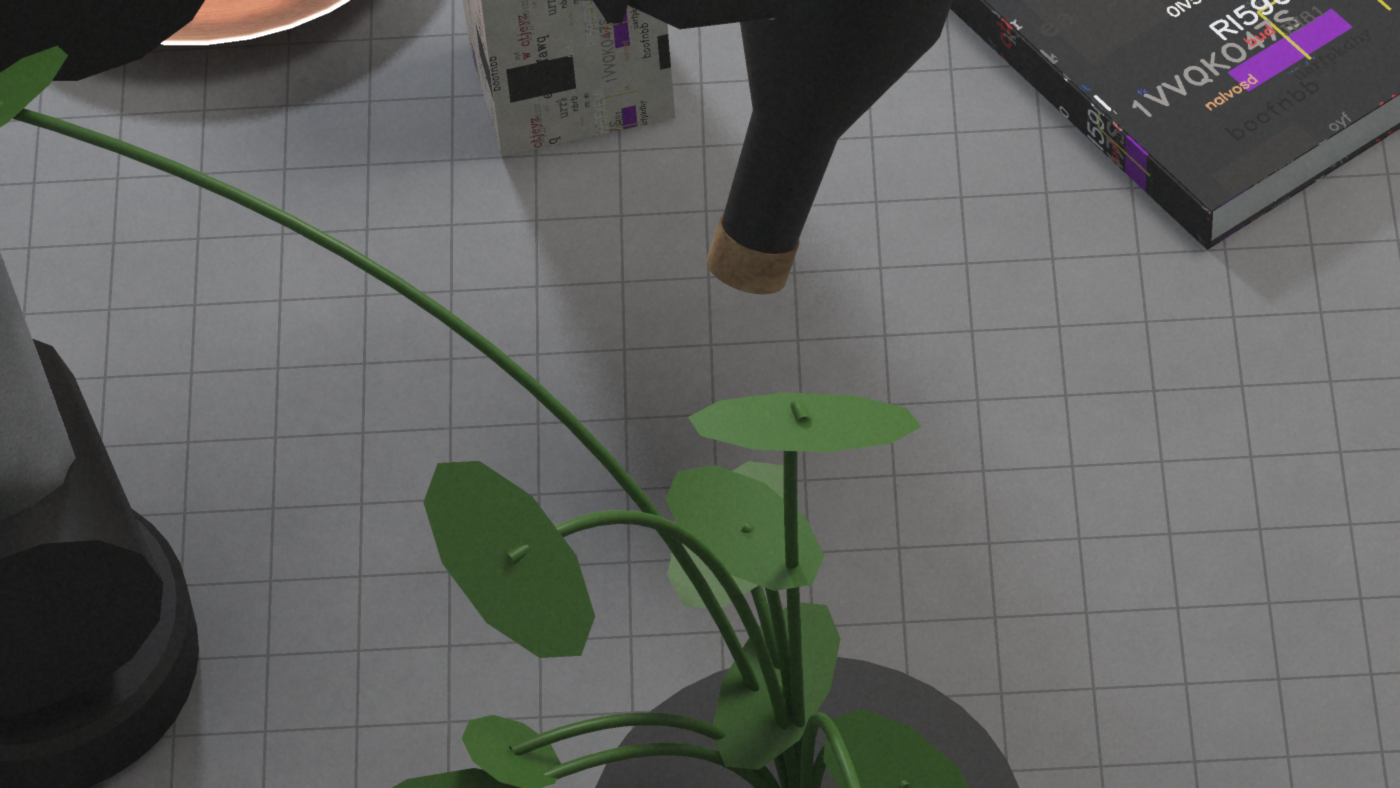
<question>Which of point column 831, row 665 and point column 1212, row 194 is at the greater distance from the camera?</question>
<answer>point column 1212, row 194</answer>
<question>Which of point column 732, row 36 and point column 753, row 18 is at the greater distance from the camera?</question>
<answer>point column 732, row 36</answer>
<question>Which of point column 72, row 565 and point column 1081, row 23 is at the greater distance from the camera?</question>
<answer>point column 1081, row 23</answer>
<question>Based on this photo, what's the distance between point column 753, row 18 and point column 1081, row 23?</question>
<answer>0.37 meters</answer>
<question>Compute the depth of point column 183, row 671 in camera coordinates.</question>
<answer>1.71 meters</answer>
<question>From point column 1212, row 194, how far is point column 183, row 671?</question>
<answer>0.44 meters</answer>
